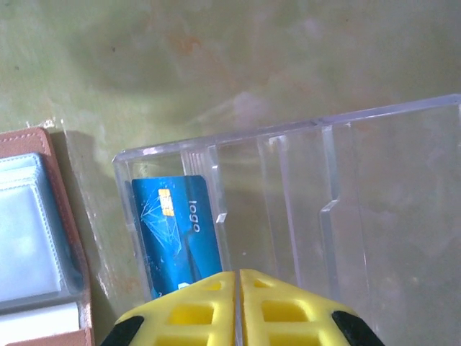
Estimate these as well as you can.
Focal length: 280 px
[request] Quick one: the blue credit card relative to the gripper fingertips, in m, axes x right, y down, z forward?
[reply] (-0.023, -0.012, 0.015)
